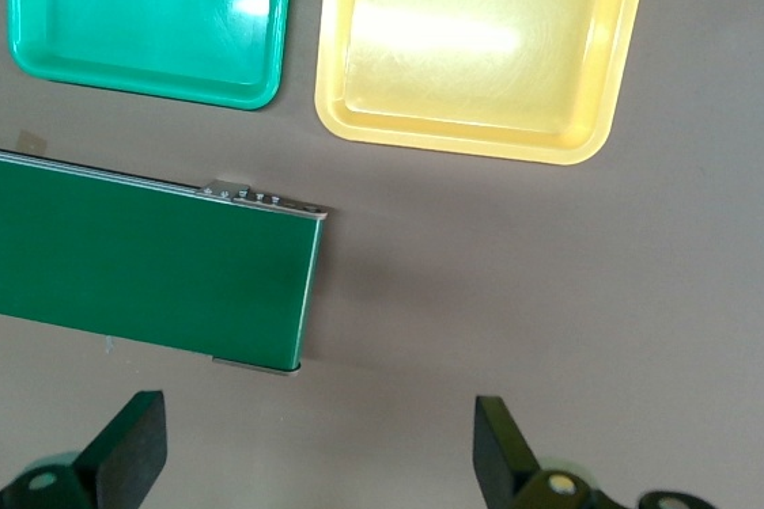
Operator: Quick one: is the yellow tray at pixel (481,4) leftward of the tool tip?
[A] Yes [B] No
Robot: B
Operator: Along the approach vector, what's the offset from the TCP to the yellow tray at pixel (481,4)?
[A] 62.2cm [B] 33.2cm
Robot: B
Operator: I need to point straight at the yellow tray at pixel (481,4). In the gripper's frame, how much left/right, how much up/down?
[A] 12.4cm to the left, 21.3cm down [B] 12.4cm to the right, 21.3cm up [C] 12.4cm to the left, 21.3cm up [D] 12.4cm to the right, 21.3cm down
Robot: B
